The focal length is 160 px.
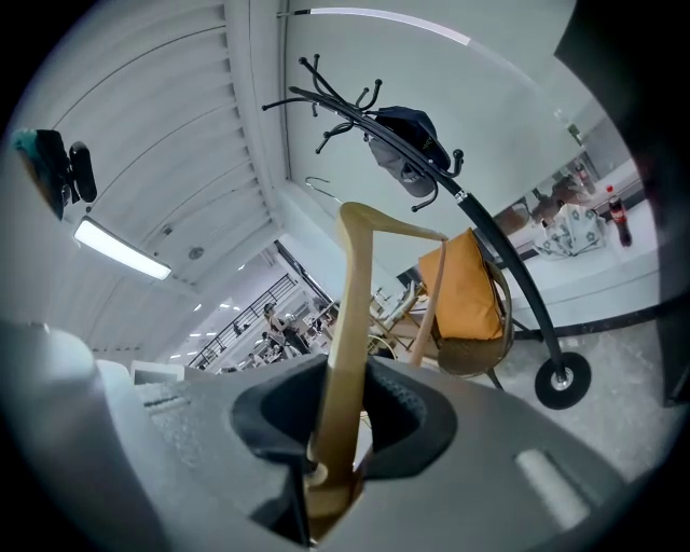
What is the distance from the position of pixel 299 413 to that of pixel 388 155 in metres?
0.631

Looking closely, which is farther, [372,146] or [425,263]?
[425,263]

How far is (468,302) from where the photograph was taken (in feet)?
2.170

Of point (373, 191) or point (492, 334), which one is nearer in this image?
point (492, 334)

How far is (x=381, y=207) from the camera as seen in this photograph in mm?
1233

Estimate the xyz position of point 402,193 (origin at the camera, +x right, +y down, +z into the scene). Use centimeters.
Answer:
(38.0, -55.2, 99.7)

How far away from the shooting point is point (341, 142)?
103.3 centimetres

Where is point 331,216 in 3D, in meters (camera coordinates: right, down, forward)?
(-0.175, -0.704, 1.862)

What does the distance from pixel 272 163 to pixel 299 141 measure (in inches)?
19.51

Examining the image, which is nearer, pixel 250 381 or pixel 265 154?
pixel 250 381

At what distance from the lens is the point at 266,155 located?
1477 millimetres

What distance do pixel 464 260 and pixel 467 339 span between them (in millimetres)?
424

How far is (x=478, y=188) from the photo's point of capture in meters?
0.643

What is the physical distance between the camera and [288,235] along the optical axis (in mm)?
3079

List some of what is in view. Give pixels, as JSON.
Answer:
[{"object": "hanger", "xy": [353, 314]}]

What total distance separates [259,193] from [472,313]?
2788 millimetres

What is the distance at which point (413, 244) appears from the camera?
4.070ft

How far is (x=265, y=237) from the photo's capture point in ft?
9.135
